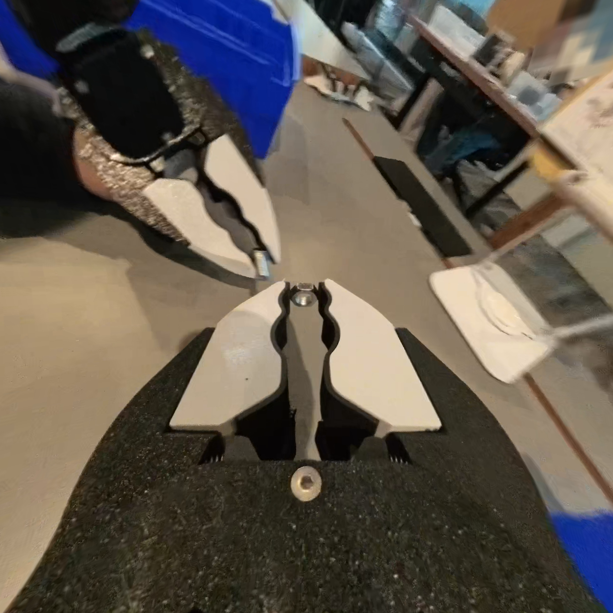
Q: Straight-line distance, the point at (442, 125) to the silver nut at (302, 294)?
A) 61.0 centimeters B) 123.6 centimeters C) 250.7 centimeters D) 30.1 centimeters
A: C) 250.7 centimeters
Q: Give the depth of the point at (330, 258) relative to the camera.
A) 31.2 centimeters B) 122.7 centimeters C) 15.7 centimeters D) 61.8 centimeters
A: A) 31.2 centimeters
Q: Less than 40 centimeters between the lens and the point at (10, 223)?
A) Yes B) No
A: A) Yes
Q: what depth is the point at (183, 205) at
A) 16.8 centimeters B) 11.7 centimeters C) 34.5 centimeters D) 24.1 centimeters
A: A) 16.8 centimeters
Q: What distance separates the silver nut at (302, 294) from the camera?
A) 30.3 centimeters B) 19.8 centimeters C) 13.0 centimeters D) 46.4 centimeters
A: C) 13.0 centimeters
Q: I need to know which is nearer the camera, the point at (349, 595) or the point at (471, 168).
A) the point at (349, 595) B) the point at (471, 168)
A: A) the point at (349, 595)
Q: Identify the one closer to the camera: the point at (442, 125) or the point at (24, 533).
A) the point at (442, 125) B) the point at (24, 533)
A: B) the point at (24, 533)
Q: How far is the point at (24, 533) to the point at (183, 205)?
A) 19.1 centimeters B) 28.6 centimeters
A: A) 19.1 centimeters
